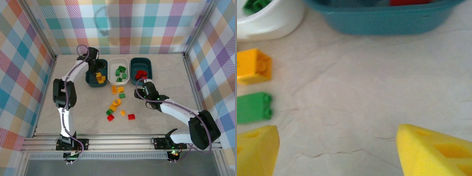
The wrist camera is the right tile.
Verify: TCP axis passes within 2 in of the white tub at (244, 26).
no

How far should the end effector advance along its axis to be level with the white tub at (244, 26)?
roughly 12.0 cm

